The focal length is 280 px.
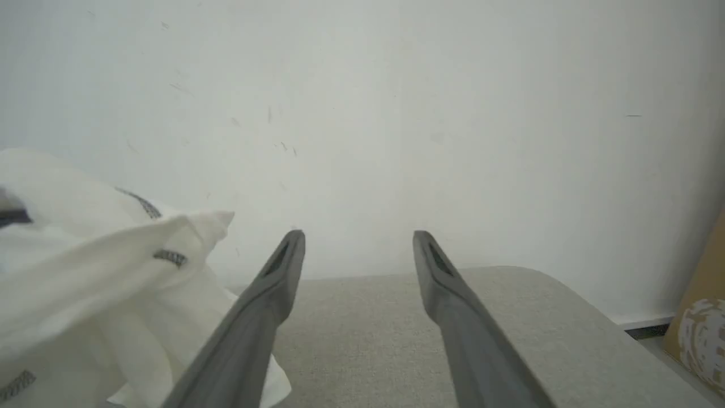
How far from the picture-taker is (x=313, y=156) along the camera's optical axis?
516 millimetres

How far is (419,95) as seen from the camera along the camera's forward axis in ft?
1.58

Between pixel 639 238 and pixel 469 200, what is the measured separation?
39.5 centimetres

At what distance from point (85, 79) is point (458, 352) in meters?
0.71

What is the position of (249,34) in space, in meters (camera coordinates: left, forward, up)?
(0.188, 0.450, 0.310)

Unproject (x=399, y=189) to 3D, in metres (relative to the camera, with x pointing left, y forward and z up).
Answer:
(-0.068, 0.537, 0.067)

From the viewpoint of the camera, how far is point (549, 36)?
0.46 m

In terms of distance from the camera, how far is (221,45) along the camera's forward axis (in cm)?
45.4

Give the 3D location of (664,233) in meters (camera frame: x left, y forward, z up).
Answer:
(-0.649, 0.577, -0.021)

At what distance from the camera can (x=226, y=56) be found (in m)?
0.46

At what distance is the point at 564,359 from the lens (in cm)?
28.4

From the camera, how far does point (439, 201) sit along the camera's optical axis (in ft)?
1.79

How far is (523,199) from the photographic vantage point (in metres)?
0.55

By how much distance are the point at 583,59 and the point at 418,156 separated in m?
0.32

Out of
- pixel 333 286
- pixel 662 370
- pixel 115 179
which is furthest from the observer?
pixel 115 179

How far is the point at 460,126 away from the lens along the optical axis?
1.642 ft

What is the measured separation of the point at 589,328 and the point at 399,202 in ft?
1.12

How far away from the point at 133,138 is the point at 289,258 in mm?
594

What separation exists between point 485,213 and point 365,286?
0.958ft

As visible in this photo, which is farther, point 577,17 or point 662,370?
point 577,17

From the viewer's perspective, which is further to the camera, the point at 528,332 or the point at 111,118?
the point at 111,118

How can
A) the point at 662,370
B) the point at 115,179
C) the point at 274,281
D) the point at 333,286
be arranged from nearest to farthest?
the point at 274,281 → the point at 662,370 → the point at 333,286 → the point at 115,179

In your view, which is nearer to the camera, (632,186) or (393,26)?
(393,26)
